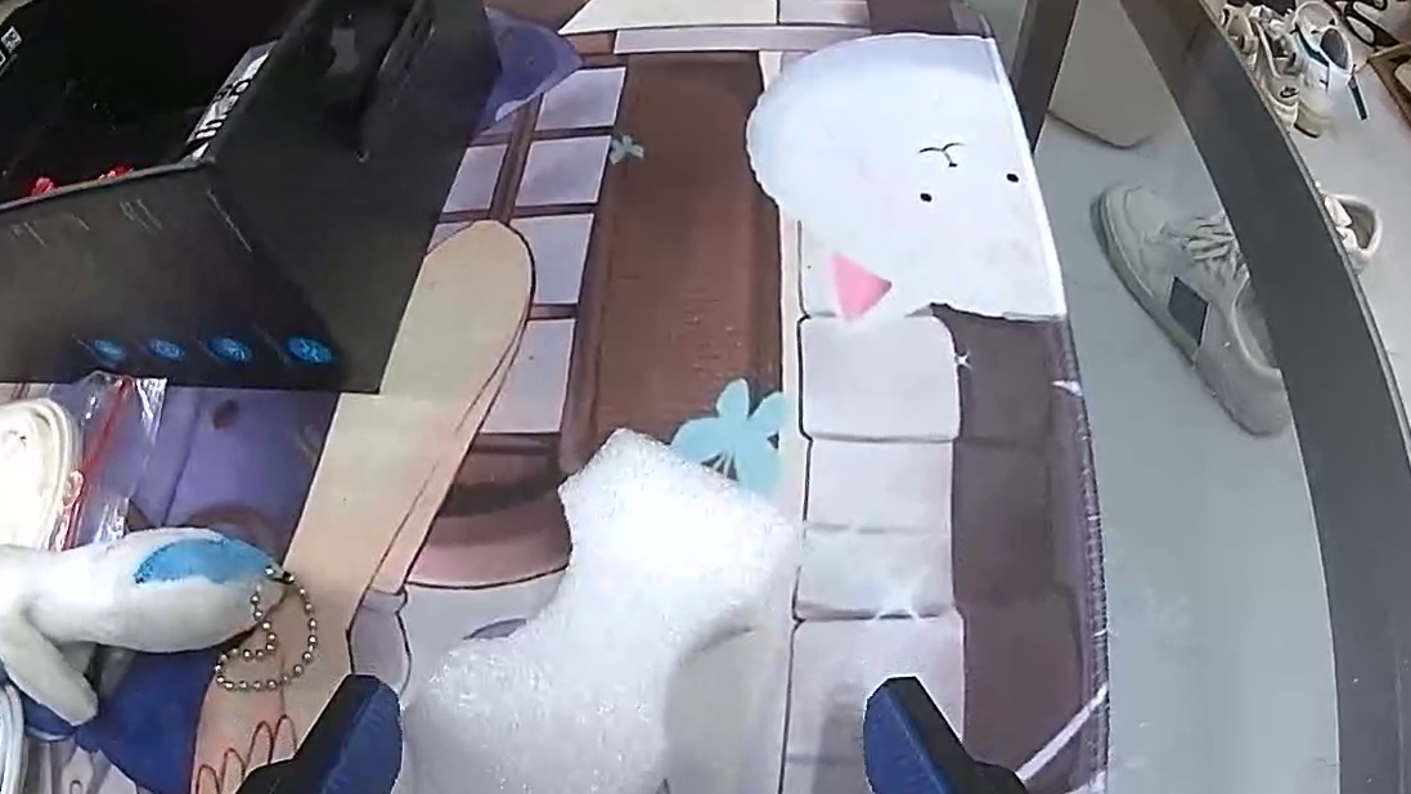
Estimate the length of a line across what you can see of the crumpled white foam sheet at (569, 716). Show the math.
True size: about 3.9 cm
Edge pixels: (453, 649), (667, 773)
Apparent size = sqrt((667 - 453)^2 + (773 - 649)^2) = 247 px
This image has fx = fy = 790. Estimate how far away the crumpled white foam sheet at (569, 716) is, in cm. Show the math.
Distance from the camera = focal length * true size / apparent size = 790 * 3.9 / 247 = 12.5 cm
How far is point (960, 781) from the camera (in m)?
0.09
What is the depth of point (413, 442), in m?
0.16
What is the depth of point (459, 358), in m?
0.17
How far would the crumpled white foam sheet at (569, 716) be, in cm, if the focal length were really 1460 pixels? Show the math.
Distance from the camera = focal length * true size / apparent size = 1460 * 3.9 / 247 = 23.1 cm
